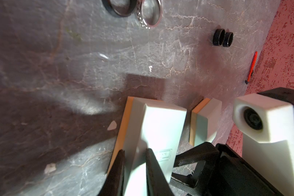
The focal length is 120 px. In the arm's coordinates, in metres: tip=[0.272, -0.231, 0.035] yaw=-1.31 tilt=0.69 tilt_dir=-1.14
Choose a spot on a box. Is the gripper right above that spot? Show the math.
Box: pixel (154, 124)
Going straight down, the gripper lands at: (135, 155)
Offset right in the image ≈ 0.015 m
Offset up in the image ≈ 0.022 m
Image right, in the arm's axes = (cos(yaw), sin(yaw)) = (cos(-1.31), sin(-1.31)) = (0.258, -0.966)
Image up, in the arm's axes = (-sin(yaw), cos(yaw)) = (0.966, 0.258)
Move = offset right × image right + offset up × image up = 0.015 × (0.258, -0.966) + 0.022 × (0.966, 0.258) = (0.025, -0.009) m
New position = tip + move = (0.272, -0.231) + (0.025, -0.009) = (0.297, -0.240) m
Length of the move = √(0.025² + (-0.009)²) = 0.027 m
Lined up (within 0.02 m)? 0.027 ≥ 0.02, so no
